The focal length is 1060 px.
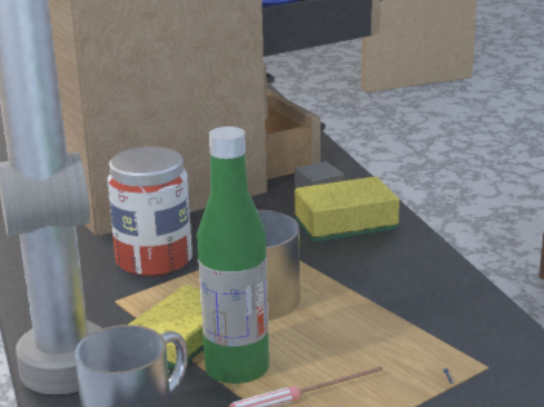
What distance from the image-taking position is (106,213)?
1.240m

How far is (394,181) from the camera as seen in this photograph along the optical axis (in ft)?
9.586

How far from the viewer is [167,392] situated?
34.19 inches

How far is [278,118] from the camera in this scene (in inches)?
56.00

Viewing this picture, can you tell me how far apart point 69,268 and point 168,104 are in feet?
1.169

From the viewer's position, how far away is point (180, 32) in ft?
3.957

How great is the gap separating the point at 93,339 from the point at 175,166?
283 millimetres

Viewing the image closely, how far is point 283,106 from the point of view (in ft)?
4.656

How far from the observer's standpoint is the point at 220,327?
93.9cm

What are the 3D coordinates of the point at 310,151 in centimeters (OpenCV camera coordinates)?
(5.0, -6.7, 138.1)

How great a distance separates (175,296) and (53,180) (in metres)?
0.218

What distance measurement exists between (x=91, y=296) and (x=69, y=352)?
166 millimetres

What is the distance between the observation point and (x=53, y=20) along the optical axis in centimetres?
119.4

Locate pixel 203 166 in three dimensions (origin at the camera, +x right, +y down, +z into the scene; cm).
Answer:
(-8.3, -4.5, 128.5)
